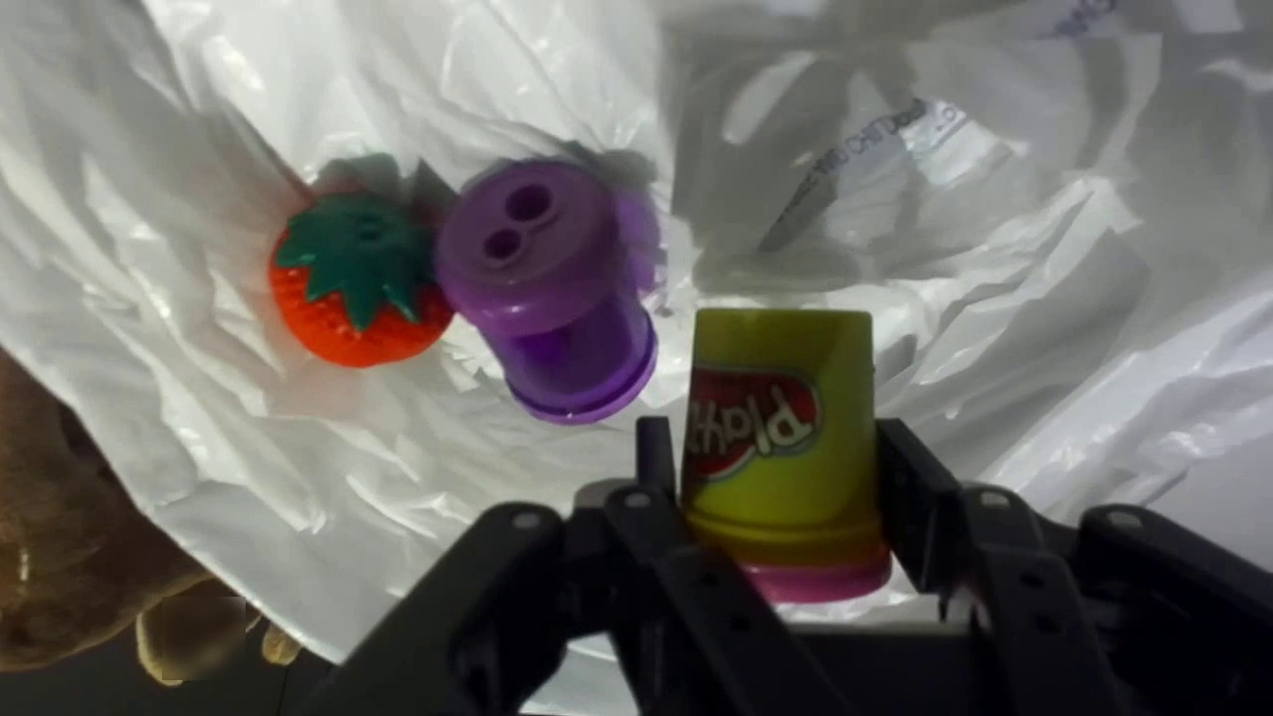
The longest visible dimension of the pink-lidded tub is 5.5cm.
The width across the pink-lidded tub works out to 3.7cm.
